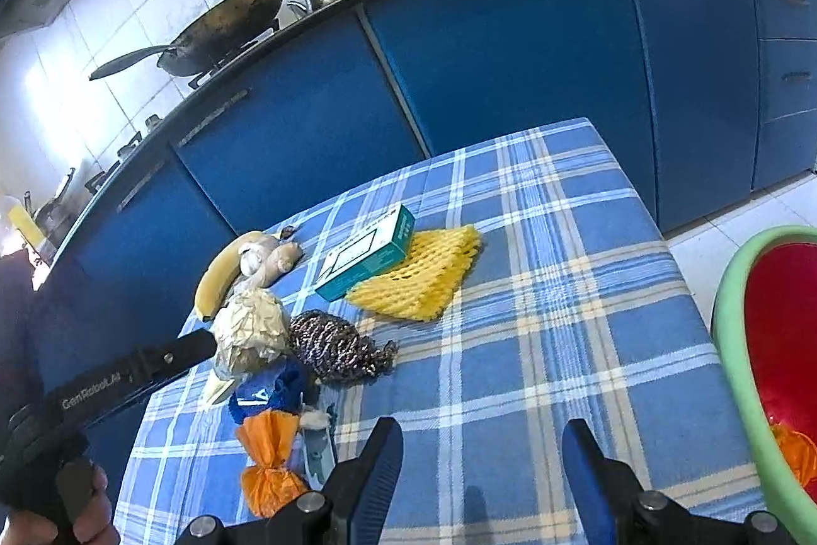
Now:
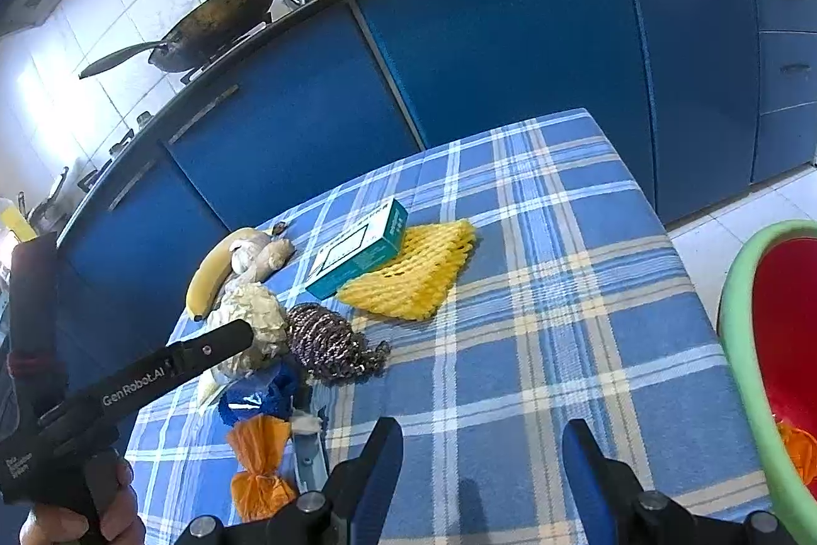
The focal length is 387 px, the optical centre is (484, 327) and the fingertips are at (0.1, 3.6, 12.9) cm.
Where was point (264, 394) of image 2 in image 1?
[271, 390]
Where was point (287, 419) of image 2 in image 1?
[296, 414]
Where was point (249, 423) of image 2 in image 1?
[258, 418]
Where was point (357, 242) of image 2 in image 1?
[366, 246]
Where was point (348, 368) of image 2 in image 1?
[357, 370]
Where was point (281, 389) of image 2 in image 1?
[287, 384]
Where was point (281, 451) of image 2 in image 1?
[290, 445]
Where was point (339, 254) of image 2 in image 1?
[348, 257]
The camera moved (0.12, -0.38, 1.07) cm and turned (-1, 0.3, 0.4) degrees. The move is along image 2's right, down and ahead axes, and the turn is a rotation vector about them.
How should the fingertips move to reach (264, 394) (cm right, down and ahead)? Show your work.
Match in image 1: (271, 390)
Lens distortion: too large to triangulate
Depth by eye ≈ 19.1 cm
Right of the camera ≈ -12.4 cm
Down from the camera ≈ 3.8 cm
Offset = (right, down, depth) - fingertips = (-12.4, 3.8, 19.1) - (0.1, 3.6, 12.9) = (-12.5, 0.2, 6.2) cm
Between the fingers? no
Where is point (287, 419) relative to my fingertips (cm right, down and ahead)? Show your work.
Match in image 1: (296, 414)
Lens distortion: too large to triangulate
Depth by eye ≈ 19.7 cm
Right of the camera ≈ -11.3 cm
Down from the camera ≈ 5.3 cm
Offset = (right, down, depth) - fingertips = (-11.3, 5.3, 19.7) - (0.1, 3.6, 12.9) = (-11.4, 1.7, 6.8) cm
Between the fingers? no
